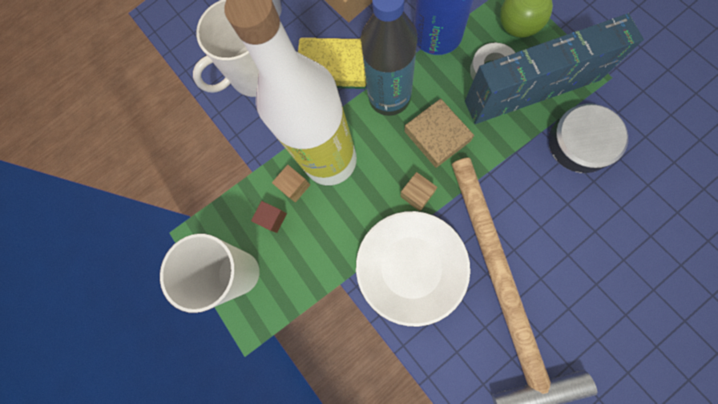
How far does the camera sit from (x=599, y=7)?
0.527 m

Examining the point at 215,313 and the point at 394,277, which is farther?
the point at 215,313

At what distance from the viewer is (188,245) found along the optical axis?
41.3 centimetres

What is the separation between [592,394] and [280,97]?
45.9cm

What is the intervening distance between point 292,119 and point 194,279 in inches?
9.94

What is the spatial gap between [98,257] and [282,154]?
1.534 ft

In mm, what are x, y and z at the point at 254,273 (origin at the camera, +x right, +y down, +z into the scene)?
(-134, 92, 469)

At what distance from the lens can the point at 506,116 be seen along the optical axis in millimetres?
507

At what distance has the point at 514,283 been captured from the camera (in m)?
0.445

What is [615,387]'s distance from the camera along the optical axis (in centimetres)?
43.0

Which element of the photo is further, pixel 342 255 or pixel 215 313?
pixel 215 313

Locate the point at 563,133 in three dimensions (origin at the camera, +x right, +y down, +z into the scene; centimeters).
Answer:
(25.8, -8.6, 46.0)

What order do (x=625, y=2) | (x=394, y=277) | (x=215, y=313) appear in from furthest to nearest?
1. (x=215, y=313)
2. (x=625, y=2)
3. (x=394, y=277)

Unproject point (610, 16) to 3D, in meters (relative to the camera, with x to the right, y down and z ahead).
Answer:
(0.360, -0.266, 0.523)

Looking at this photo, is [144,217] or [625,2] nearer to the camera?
[625,2]

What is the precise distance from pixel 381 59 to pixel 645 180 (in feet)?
1.240

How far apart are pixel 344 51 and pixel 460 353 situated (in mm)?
433

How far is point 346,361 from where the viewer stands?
1.144 meters

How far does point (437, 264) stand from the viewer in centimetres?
47.2

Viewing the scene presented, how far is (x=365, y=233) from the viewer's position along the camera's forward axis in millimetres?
492

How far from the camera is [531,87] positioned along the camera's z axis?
445mm

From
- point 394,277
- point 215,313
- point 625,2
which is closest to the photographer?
point 394,277

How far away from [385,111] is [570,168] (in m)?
0.256
